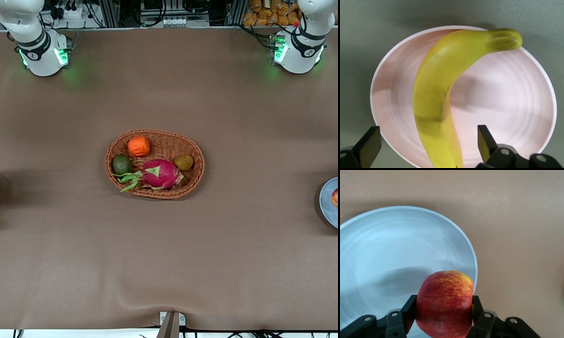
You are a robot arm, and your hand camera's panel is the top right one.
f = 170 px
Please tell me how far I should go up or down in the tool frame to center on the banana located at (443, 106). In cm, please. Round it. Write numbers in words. Up by two centimetres.
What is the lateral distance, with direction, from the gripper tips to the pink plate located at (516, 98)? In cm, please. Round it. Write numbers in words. Right by nine centimetres.
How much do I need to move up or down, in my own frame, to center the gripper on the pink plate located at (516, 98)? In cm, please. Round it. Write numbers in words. Up by three centimetres.
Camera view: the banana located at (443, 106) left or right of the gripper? Right.
